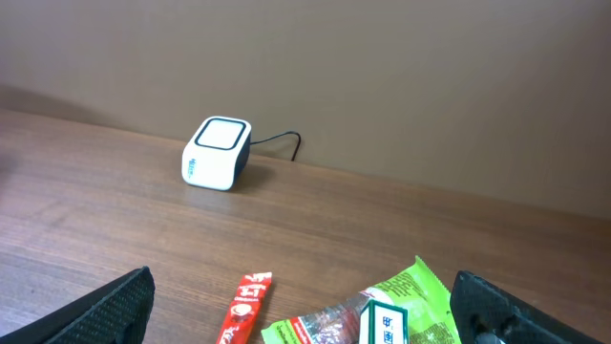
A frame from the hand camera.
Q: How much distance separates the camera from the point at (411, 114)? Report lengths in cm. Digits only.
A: 56.4
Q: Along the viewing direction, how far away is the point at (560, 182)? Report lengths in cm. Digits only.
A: 56.0
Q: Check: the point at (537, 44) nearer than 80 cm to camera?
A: yes
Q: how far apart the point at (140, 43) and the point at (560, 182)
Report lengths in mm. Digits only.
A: 843
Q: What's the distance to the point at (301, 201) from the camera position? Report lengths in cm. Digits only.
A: 50.2
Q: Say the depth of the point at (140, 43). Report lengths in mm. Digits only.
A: 613
